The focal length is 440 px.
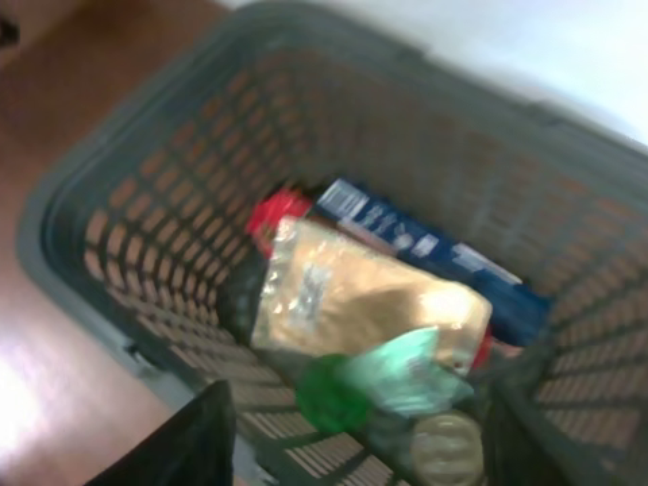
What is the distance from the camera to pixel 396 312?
0.43 m

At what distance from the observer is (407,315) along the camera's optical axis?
1.389 feet

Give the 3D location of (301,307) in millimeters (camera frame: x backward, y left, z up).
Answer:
(-478, 23, -69)

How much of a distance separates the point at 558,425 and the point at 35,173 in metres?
0.79

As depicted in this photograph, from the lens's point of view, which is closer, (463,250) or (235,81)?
(235,81)

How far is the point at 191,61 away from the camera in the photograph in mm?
367

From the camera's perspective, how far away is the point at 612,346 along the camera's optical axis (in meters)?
0.33

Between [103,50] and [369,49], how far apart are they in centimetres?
67.2

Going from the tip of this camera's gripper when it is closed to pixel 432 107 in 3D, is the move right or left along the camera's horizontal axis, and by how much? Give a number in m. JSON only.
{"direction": "right", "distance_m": 0.078}

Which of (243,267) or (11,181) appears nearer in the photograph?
(243,267)

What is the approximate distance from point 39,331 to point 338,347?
1.348 feet

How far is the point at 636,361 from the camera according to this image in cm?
27.9

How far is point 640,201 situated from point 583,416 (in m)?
0.16

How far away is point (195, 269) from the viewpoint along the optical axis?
489mm

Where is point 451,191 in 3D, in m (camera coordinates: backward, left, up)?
(-0.409, -0.122, 0.050)

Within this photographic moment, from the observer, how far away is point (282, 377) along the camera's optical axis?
0.48m

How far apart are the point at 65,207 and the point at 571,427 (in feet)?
1.34

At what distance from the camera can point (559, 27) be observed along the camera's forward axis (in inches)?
16.23

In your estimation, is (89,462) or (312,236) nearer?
(312,236)

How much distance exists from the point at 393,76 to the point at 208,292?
1.043 ft

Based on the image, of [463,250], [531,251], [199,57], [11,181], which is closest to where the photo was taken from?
[199,57]

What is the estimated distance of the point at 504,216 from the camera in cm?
38.6

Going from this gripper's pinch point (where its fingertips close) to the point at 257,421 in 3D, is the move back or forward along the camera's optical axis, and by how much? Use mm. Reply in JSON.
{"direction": "forward", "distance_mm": 188}

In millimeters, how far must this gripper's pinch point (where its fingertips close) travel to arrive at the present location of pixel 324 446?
276

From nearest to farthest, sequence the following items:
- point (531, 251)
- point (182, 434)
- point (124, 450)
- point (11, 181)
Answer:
point (182, 434), point (531, 251), point (124, 450), point (11, 181)

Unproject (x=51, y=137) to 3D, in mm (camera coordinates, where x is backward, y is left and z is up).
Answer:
(-750, 442, 173)

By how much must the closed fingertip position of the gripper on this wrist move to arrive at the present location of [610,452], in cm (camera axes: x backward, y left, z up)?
(-14.6, -16.0, -8.8)
